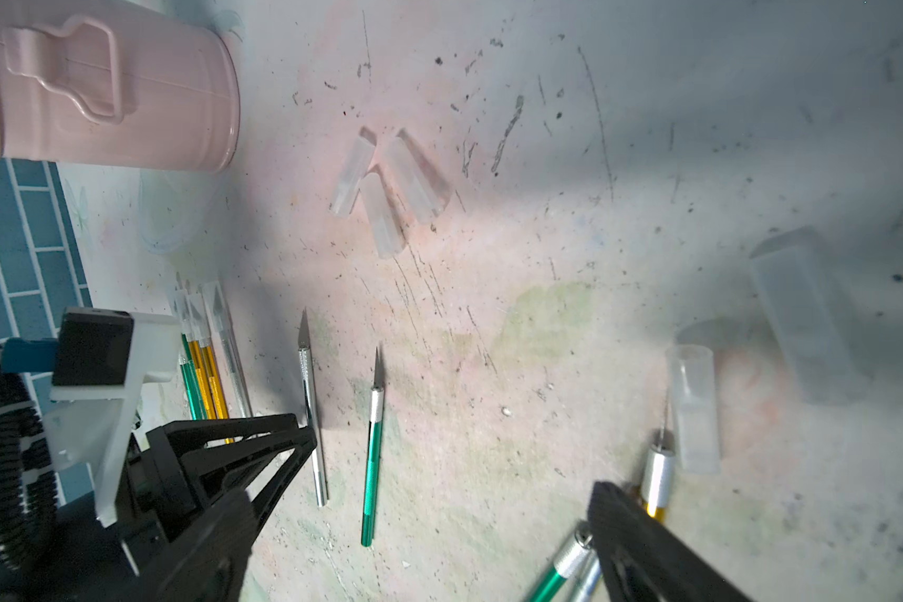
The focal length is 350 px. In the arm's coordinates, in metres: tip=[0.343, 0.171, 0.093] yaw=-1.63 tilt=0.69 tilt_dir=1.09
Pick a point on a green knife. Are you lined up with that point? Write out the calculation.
Green knife: pixel (378, 366)
Where the gripper would land if it went straight down: (525, 389)
Error right in the image ≈ -0.087 m
Error up in the image ≈ -0.010 m (measured in the arm's xy plane; from this camera angle, the point appears above the landing spot)
Image right, in the arm's axes = (cos(yaw), sin(yaw)) = (cos(-1.63), sin(-1.63)) = (-0.059, -0.998)
Image up, in the arm's axes = (-sin(yaw), cos(yaw)) = (0.998, -0.059)
Move = error right * image right + error up * image up = -0.087 * (-0.059, -0.998) + (-0.010) * (0.998, -0.059) = (-0.005, 0.087) m
Target = tip + move = (0.343, 0.171) + (-0.005, 0.087) = (0.338, 0.258) m
Distance to move = sqrt((-0.005)^2 + 0.087^2) = 0.087 m
Lined up (within 0.02 m)? 0.087 >= 0.02, so no
